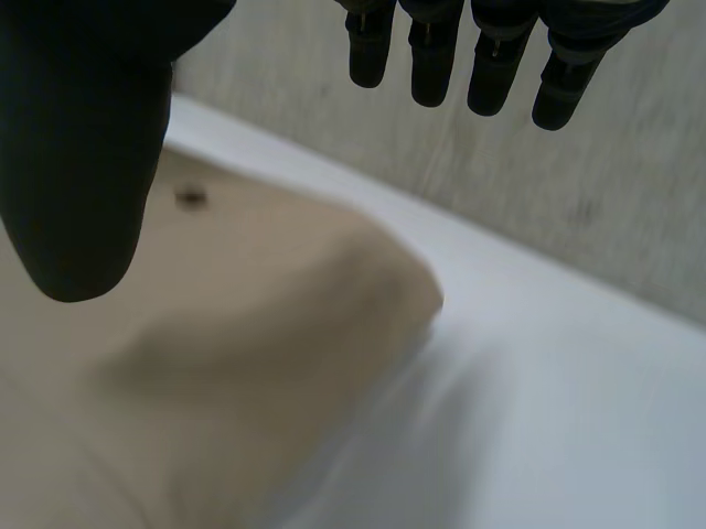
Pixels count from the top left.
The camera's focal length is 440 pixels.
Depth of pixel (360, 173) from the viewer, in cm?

68.1 centimetres

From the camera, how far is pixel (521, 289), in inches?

16.8 inches

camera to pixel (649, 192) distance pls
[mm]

484 millimetres

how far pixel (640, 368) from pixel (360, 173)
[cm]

45.7 centimetres

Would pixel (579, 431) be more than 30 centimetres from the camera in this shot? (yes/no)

No

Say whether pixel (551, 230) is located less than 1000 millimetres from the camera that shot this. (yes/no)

Yes

